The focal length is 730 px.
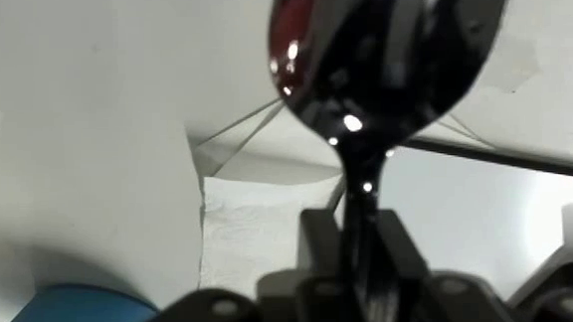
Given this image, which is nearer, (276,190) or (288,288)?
(288,288)

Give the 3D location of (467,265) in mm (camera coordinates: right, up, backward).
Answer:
(109, -65, -458)

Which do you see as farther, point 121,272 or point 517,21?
point 121,272

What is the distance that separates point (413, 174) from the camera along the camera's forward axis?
38.6 cm

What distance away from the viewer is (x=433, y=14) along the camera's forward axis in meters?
0.144

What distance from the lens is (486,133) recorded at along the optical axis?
14.15 inches

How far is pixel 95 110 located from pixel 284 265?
178 millimetres

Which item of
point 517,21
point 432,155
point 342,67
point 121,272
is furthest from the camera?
point 121,272

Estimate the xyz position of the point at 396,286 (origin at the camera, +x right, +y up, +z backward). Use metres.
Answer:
(0.021, -0.024, -0.140)

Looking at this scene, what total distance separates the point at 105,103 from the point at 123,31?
0.057 meters

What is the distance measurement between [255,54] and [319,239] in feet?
0.618

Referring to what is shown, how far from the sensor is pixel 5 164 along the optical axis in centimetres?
43.1

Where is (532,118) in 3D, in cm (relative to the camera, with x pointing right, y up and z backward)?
(11.2, 1.9, -34.8)

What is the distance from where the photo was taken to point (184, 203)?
1.457ft

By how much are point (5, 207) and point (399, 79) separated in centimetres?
38.8

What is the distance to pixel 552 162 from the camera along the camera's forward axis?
0.374 meters

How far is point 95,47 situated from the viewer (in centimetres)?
33.7

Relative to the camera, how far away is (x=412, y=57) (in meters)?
0.147

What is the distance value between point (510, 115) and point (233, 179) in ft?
0.484

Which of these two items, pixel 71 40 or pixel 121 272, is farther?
pixel 121 272

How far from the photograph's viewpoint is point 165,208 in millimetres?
451

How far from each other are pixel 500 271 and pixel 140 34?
0.879 feet

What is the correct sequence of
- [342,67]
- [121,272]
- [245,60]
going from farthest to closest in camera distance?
[121,272]
[245,60]
[342,67]
